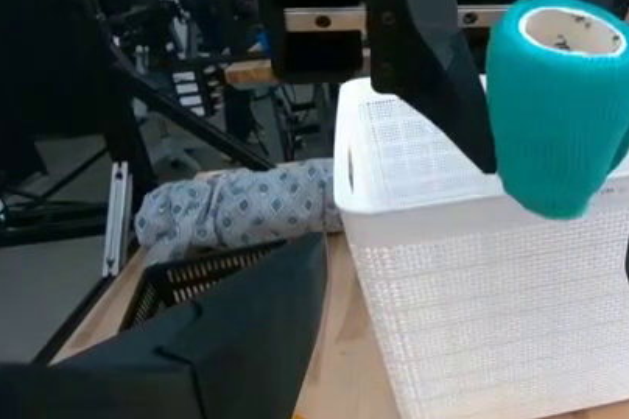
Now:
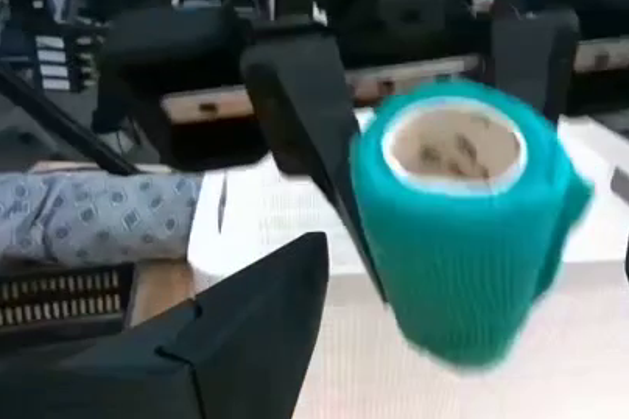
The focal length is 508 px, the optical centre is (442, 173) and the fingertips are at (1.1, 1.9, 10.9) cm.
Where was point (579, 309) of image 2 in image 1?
out of view
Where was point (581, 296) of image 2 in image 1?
out of view
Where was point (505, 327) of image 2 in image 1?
[597, 165]
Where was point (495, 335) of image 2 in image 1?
[589, 172]
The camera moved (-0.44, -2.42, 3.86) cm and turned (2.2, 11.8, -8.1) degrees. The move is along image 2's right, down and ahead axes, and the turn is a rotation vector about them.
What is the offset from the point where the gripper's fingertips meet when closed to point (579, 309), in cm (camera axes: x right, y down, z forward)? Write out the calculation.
Match in image 1: out of view, so can't triangulate
Depth ≈ 30.2 cm
Right of the camera = (x - centre x) × depth / focal length = (579 - 442) × 30.2 / 508 = 8.1 cm
Down from the camera = (y - centre y) × depth / focal length = (309 - 173) × 30.2 / 508 = 8.1 cm
From the fingertips = (right, down, depth) - fingertips = (8.1, 8.1, 30.2) - (1.1, 1.9, 10.9) = (7.0, 6.2, 19.3) cm
Would the fingertips close on that exact spot? no
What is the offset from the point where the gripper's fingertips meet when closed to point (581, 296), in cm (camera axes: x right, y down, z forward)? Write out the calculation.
Match in image 1: out of view, so can't triangulate
Depth ≈ 29.7 cm
Right of the camera = (x - centre x) × depth / focal length = (581 - 442) × 29.7 / 508 = 8.1 cm
Down from the camera = (y - centre y) × depth / focal length = (296 - 173) × 29.7 / 508 = 7.2 cm
From the fingertips = (right, down, depth) - fingertips = (8.1, 7.2, 29.7) - (1.1, 1.9, 10.9) = (7.0, 5.3, 18.8) cm
Would the fingertips close on that exact spot? no
